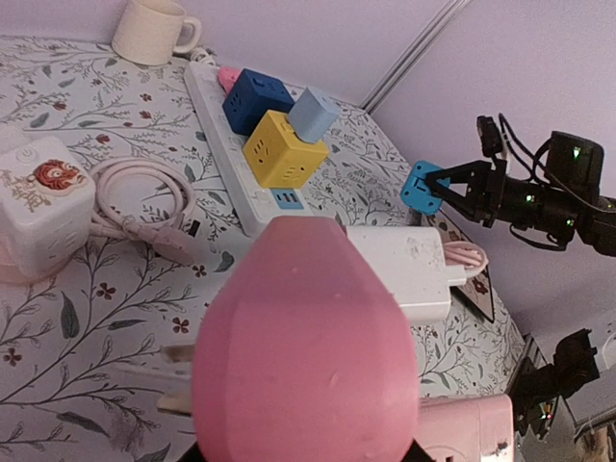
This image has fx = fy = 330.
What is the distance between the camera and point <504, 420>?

The estimated depth of point <504, 420> from the camera is 8.9 centimetres.

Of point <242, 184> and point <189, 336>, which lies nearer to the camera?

When point <242, 184> and point <189, 336> are compared by distance to the camera, the closer is point <189, 336>.

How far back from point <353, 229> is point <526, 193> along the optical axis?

The difference in camera distance, point <526, 193> minus point <353, 229>, is 19.5 centimetres.

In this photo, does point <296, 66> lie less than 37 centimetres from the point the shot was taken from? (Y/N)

N

